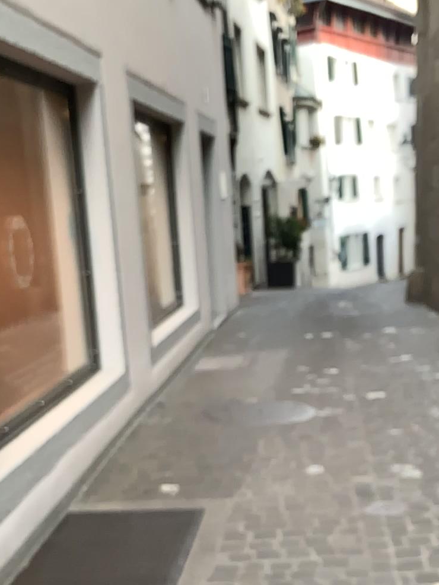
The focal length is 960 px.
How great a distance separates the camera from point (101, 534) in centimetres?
405

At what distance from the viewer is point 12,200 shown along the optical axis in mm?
4523

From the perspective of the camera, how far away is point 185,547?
12.5ft

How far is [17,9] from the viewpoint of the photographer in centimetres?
440

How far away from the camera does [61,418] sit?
15.7 feet

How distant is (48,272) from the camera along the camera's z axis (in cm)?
496

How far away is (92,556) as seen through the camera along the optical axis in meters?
3.80
